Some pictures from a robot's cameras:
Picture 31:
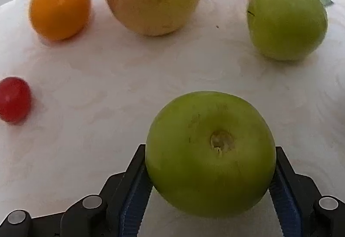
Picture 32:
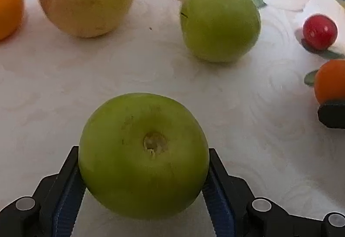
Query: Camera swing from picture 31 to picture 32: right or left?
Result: Right.
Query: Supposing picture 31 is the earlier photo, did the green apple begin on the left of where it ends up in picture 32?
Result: No.
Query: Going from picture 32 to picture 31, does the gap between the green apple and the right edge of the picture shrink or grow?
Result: Shrink.
